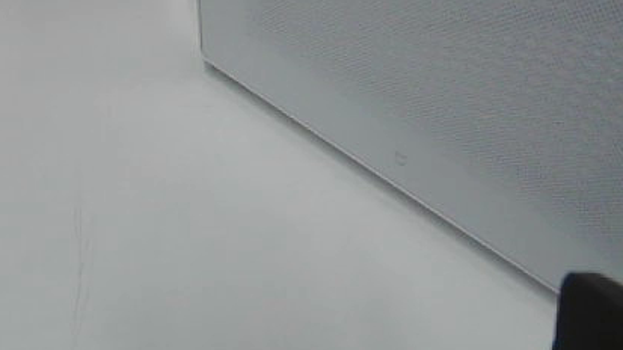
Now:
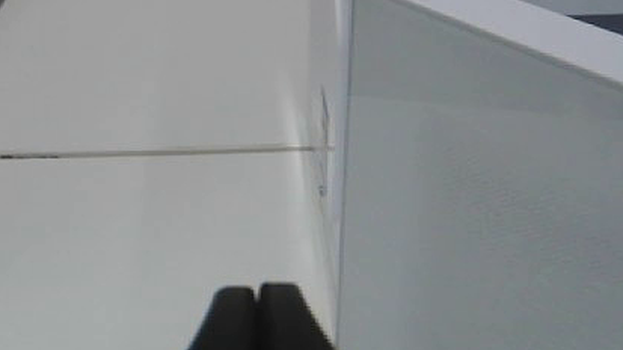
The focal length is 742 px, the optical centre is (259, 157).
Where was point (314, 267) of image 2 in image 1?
[187, 0]
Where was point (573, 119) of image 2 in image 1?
out of view
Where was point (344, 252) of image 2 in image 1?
out of view
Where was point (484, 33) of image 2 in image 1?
out of view
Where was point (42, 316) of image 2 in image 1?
out of view
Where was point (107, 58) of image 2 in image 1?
out of view
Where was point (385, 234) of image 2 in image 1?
out of view
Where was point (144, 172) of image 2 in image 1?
out of view
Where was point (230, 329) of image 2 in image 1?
on the gripper
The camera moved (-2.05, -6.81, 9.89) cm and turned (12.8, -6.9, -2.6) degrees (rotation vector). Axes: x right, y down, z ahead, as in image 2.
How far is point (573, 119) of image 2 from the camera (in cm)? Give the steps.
Match in image 1: out of view, so can't triangulate
Depth ≈ 25.1 cm
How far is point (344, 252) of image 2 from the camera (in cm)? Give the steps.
Match in image 1: out of view, so can't triangulate
Depth ≈ 39.6 cm
